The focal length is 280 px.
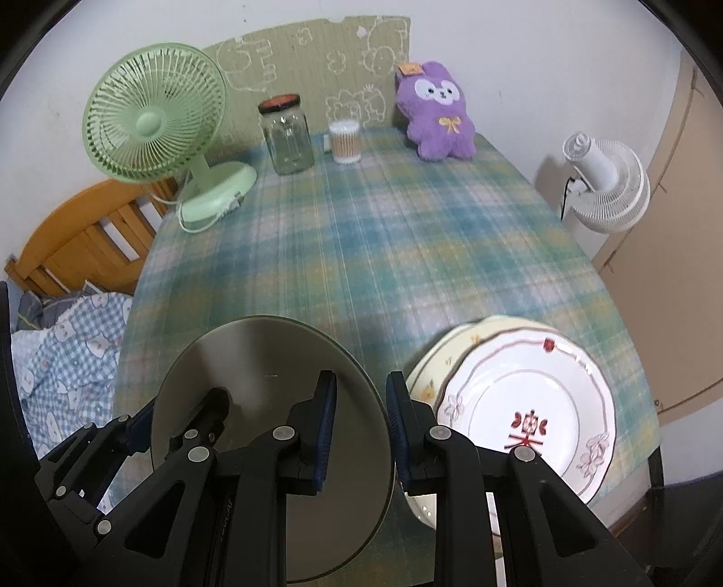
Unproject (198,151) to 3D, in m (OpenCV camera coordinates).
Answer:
(-0.237, -0.234, 0.312)

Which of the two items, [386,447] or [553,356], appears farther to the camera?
[553,356]

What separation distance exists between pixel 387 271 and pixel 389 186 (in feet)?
0.573

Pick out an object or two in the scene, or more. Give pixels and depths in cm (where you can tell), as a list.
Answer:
- glass jar (287, 136)
- plaid tablecloth (384, 235): 35.4 cm
- cotton swab tub (346, 142): 41.9 cm
- white fan (601, 181)
- green fan (154, 122): 21.3 cm
- purple plush toy (441, 113): 39.0 cm

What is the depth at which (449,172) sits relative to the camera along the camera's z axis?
0.429 meters

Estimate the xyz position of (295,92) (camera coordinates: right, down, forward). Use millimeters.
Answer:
(-126, -433, 419)

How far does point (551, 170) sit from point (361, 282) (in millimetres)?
800

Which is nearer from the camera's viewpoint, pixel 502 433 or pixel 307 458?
pixel 307 458

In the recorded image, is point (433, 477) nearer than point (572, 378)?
Yes

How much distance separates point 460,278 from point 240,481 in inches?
12.07

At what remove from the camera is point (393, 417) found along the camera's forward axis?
3.63 inches

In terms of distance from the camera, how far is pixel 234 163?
18.41 inches

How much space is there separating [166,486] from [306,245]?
33.3 centimetres

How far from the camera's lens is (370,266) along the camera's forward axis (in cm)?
32.9

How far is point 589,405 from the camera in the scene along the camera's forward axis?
17.8cm

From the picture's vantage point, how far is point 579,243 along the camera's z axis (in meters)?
1.004

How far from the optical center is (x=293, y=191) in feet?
1.386

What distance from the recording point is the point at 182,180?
514 millimetres
